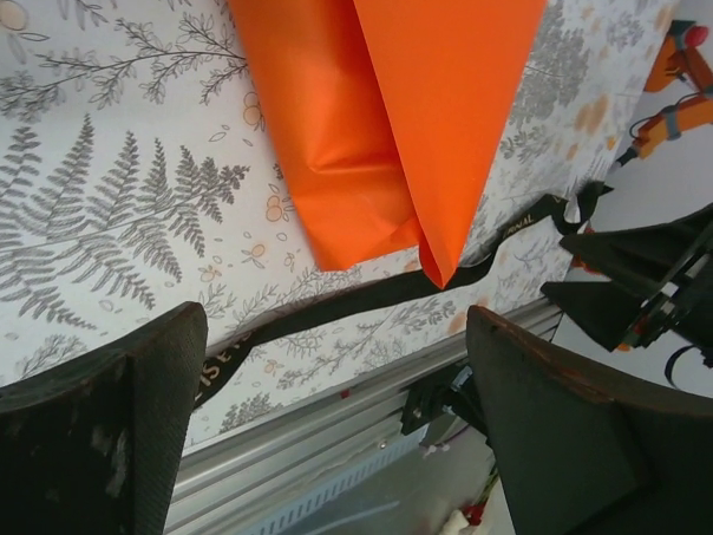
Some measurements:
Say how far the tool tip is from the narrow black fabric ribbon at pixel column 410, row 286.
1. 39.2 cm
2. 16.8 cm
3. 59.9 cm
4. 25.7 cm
4
